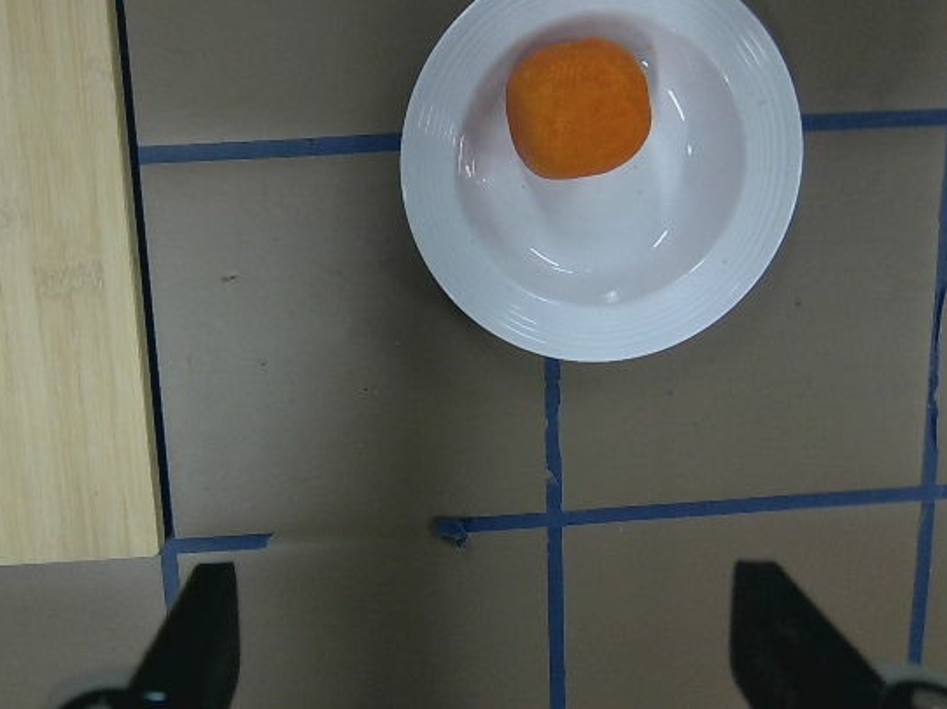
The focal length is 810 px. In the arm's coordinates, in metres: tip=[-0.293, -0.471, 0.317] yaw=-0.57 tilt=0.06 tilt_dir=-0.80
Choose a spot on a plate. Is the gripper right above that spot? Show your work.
Plate: at (617, 263)
Where the gripper would land: (406, 319)
Offset right in the picture: about 0.123 m
Offset up in the picture: about 0.032 m
Picture right, in the arm's axes = (cos(yaw), sin(yaw)) = (cos(-0.57), sin(-0.57)) = (0.842, -0.540)
Picture up, in the arm's axes = (-sin(yaw), cos(yaw)) = (0.540, 0.842)
Move = offset right * picture right + offset up * picture up = 0.123 * (0.842, -0.540) + 0.032 * (0.540, 0.842) = (0.121, -0.039) m
New position = tip + move = (-0.293, -0.471) + (0.121, -0.039) = (-0.172, -0.510) m
Distance to move = sqrt(0.121^2 + (-0.039)^2) = 0.127 m
Lined up (within 0.02 m)? 0.127 >= 0.02, so no
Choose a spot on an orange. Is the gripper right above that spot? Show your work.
Orange: at (578, 104)
Where the gripper would land: (406, 319)
Offset right in the picture: about 0.084 m
Offset up in the picture: about 0.117 m
Picture right, in the arm's axes = (cos(yaw), sin(yaw)) = (cos(-0.57), sin(-0.57)) = (0.842, -0.540)
Picture up, in the arm's axes = (-sin(yaw), cos(yaw)) = (0.540, 0.842)
Move = offset right * picture right + offset up * picture up = 0.084 * (0.842, -0.540) + 0.117 * (0.540, 0.842) = (0.134, 0.053) m
New position = tip + move = (-0.293, -0.471) + (0.134, 0.053) = (-0.159, -0.418) m
Distance to move = sqrt(0.134^2 + 0.053^2) = 0.144 m
Lined up (within 0.02 m)? 0.144 >= 0.02, so no
